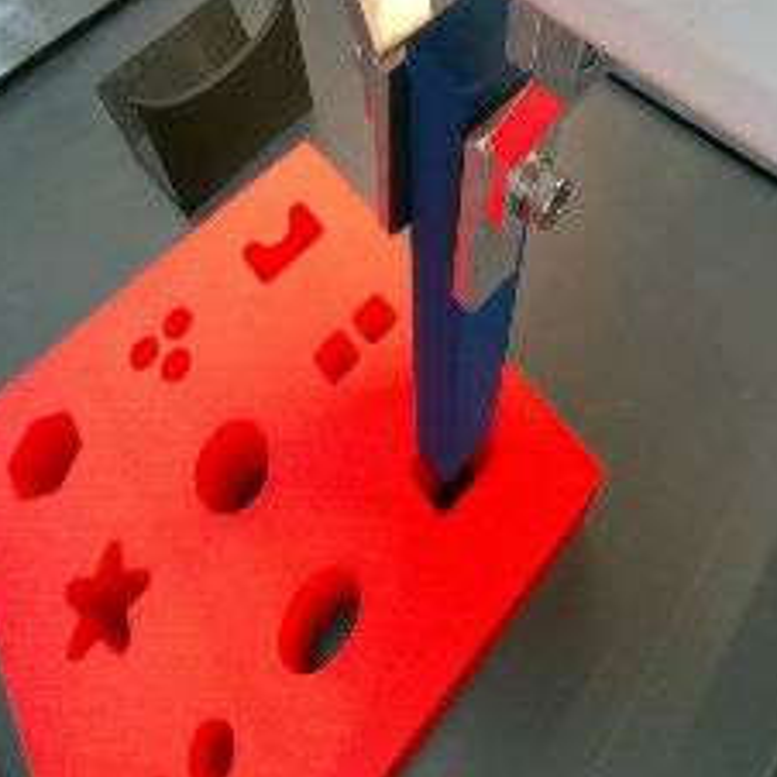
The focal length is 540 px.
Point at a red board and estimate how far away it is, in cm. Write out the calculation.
Location: (152, 617)
Endpoints: (67, 340), (418, 736)
Span in the image = √((418 − 67)² + (736 − 340)²) = 529 px
Actual span ≈ 23.2 cm
Distance from the camera = focal length × actual span ÷ span in the image = 540 × 23.2 ÷ 529 = 23.7 cm
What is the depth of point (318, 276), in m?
0.290
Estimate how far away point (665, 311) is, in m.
0.323
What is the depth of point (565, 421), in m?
0.299
